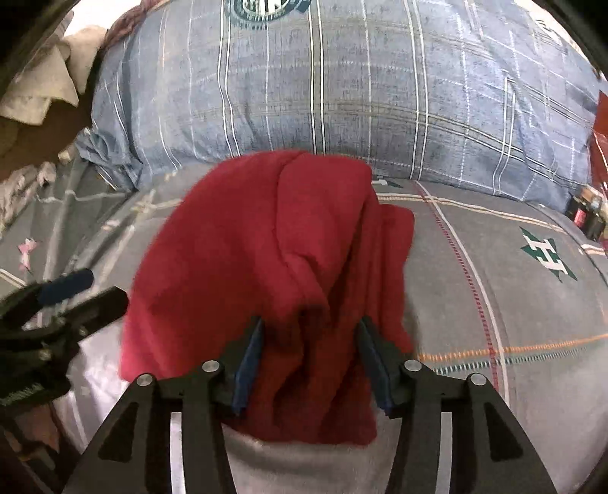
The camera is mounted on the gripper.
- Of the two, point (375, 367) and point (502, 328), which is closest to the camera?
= point (375, 367)
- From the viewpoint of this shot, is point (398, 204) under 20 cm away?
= nope
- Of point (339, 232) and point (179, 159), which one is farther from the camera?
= point (179, 159)
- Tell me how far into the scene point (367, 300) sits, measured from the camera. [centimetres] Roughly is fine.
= 13
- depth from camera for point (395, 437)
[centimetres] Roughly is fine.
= 10
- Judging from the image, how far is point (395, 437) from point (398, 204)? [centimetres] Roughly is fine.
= 24
